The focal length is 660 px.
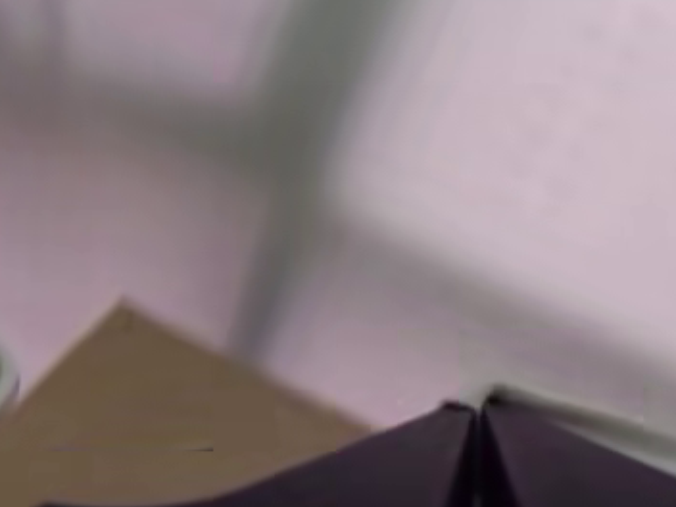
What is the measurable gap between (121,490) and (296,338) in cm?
28.5

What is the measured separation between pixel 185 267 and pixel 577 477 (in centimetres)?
67.1

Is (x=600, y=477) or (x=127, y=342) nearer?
(x=600, y=477)

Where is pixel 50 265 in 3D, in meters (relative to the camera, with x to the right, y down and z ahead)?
(-0.347, 0.015, 0.744)

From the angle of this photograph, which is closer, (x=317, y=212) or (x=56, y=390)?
(x=56, y=390)

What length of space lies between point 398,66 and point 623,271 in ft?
0.958

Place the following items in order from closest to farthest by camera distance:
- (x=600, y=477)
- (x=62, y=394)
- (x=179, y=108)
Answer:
(x=600, y=477)
(x=62, y=394)
(x=179, y=108)

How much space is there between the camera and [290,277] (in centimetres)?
68.4

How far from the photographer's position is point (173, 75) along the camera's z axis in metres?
0.619

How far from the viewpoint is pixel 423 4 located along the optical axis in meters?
0.546

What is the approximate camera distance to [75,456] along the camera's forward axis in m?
0.484

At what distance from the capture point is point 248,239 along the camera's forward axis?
67.6 cm

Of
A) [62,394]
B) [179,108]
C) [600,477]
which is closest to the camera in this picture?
[600,477]

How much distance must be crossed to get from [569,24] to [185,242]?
439 mm

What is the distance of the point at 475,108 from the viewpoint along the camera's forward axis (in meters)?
0.574

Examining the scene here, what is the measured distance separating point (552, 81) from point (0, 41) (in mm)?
582

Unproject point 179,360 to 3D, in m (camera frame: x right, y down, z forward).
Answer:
(-0.156, 0.102, 0.628)

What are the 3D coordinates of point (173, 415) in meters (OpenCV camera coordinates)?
(-0.149, 0.141, 0.565)

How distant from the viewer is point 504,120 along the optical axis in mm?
573

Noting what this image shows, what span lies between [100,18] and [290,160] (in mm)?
247

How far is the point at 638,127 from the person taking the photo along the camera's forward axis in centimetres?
54.4

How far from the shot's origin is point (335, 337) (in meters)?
0.702

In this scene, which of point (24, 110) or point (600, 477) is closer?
point (600, 477)
